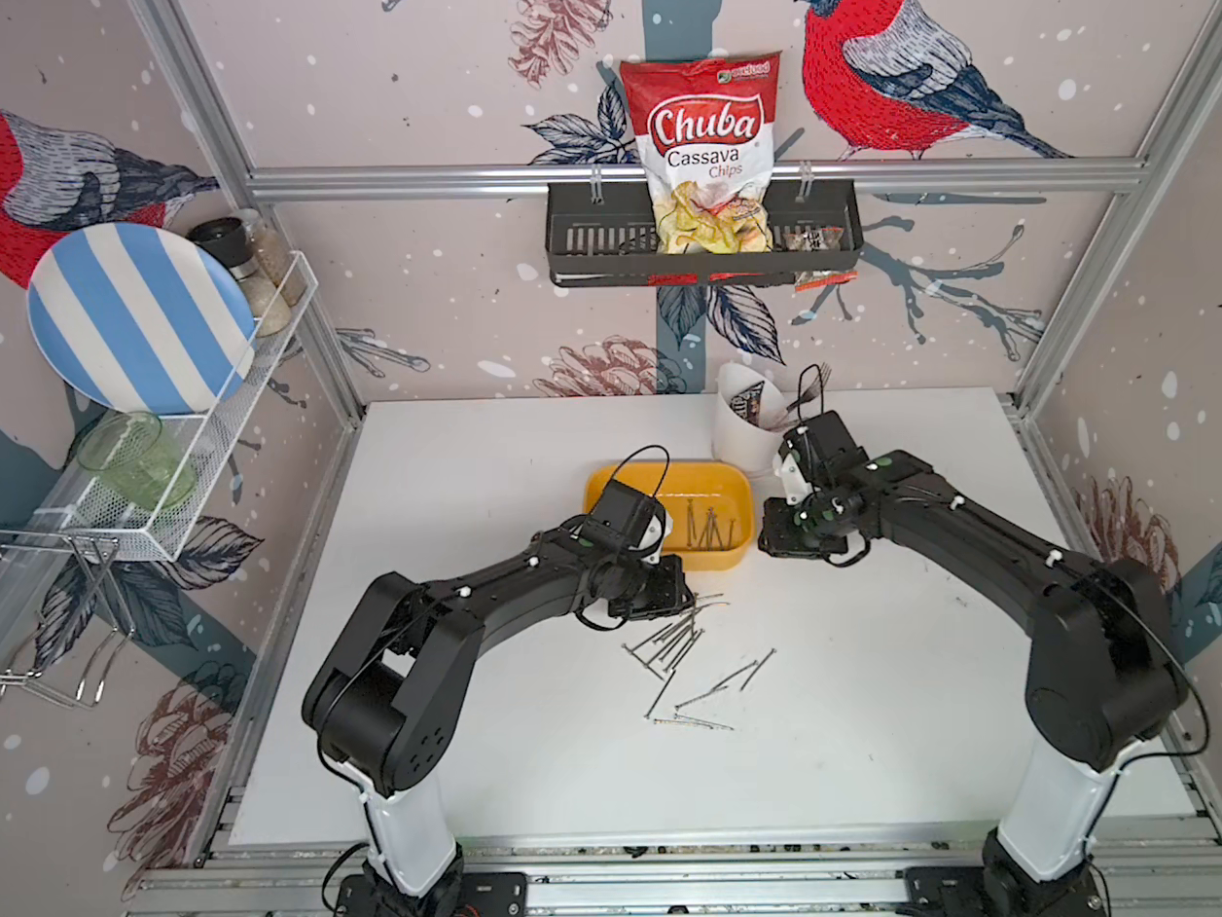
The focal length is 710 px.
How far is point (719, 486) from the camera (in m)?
1.09
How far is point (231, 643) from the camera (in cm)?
94.9
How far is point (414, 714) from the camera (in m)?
0.48
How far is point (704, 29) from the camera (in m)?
0.85
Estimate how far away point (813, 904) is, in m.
0.77
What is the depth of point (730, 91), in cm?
80.1
